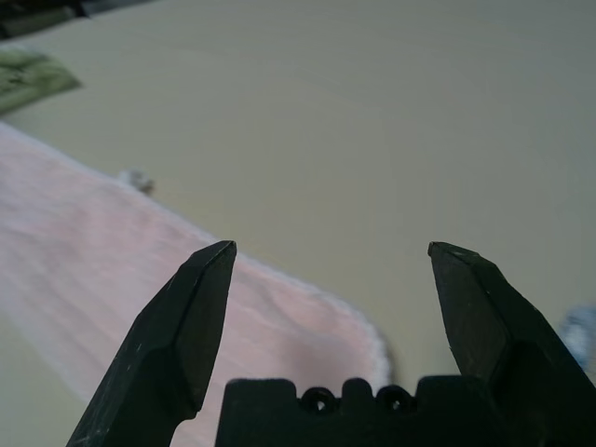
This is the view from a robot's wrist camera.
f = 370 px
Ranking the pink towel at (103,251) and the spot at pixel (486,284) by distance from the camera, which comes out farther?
The pink towel at (103,251)
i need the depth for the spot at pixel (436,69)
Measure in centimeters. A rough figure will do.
47 centimetres
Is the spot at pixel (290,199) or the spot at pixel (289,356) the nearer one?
The spot at pixel (289,356)
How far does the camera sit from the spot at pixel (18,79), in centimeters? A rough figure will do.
42 centimetres
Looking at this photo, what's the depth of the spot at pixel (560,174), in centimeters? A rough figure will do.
31 centimetres
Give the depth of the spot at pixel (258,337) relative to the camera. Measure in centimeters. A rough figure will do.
21 centimetres
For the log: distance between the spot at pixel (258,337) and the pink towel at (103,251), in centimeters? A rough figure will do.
13 centimetres
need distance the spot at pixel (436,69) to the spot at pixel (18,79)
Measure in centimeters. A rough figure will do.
51 centimetres
